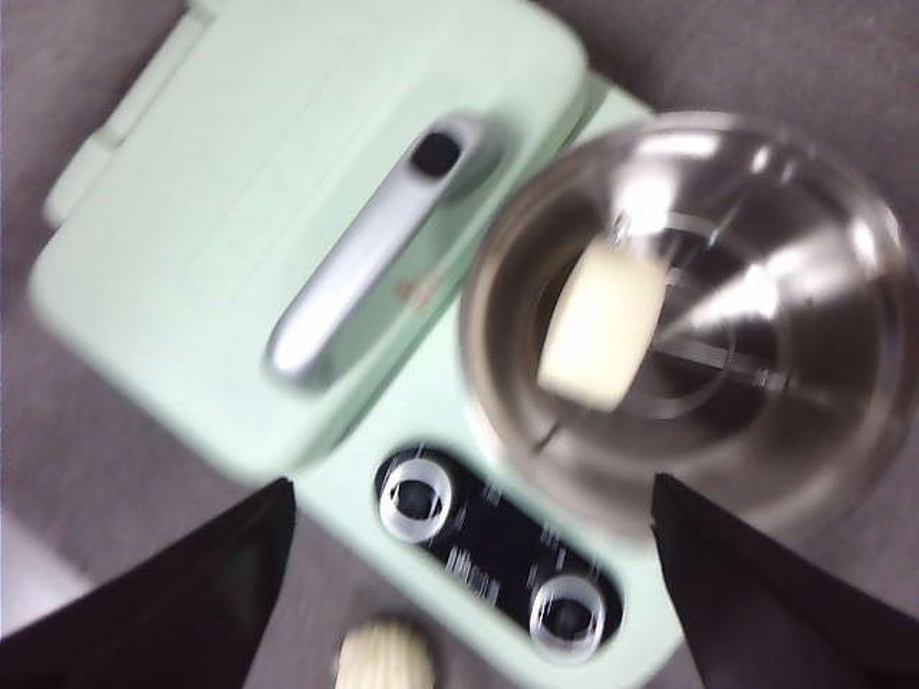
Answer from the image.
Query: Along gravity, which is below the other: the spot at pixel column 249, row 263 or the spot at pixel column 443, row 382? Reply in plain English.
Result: The spot at pixel column 443, row 382 is lower.
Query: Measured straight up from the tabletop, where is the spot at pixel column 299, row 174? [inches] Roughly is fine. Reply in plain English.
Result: Its height is 4 inches.
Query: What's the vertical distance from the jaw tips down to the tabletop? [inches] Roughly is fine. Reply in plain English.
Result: The drop is 9 inches.
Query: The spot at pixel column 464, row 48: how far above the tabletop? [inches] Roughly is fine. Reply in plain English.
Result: It's 4 inches up.
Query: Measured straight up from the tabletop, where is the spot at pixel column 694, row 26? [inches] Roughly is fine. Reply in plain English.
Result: It's 0 inches up.
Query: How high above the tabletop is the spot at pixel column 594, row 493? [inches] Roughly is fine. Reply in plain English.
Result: Its height is 5 inches.
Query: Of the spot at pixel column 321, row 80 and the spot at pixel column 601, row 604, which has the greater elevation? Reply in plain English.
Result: The spot at pixel column 321, row 80 is higher.
